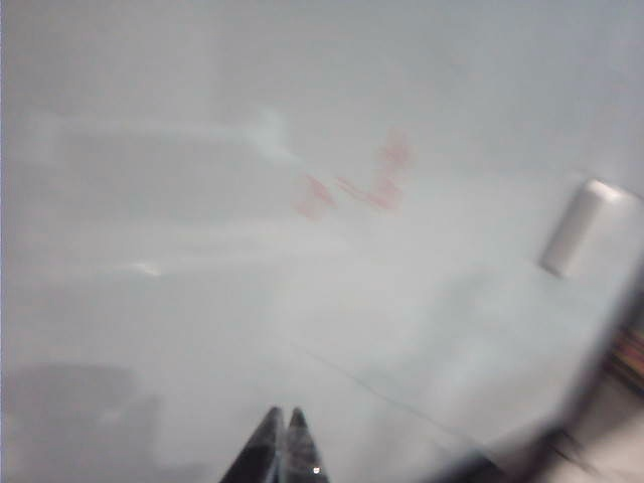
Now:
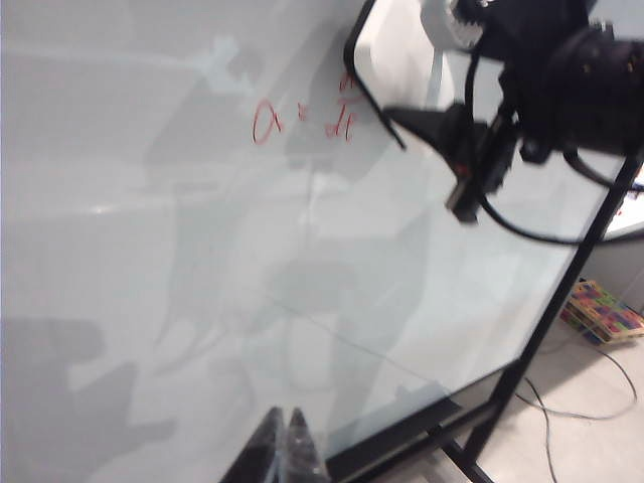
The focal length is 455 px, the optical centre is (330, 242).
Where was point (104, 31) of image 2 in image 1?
[171, 123]
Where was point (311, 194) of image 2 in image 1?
[351, 257]
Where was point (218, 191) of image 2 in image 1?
[265, 257]
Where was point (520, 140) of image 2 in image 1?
moved
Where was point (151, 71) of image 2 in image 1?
[210, 155]
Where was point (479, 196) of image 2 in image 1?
moved
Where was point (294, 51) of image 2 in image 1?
[336, 130]
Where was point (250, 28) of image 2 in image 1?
[297, 113]
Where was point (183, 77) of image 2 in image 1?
[237, 158]
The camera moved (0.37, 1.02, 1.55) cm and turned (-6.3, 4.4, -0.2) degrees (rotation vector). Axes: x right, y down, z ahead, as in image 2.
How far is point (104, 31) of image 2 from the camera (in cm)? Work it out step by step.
Match in image 1: (171, 123)
Lens distortion: small
Corrected for the turn = (171, 123) rotated by (6.3, -4.4, 0.2) degrees = (124, 62)
Parallax in y = 62 - 31 = 31 px
Pixels from centre = 62 - 242 = -180 px
Depth = (focal length * move down - pixels from centre * move ahead) / parallax = (455 * 1.02 - (-180) * 1.55) / 31 = (464.1 - (-279)) / 31 = 743.1 / 31 = 24.0 cm
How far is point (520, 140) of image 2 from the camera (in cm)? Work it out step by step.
Match in image 1: it moved, so can't triangulate
Estimated depth ~ 26.8 cm
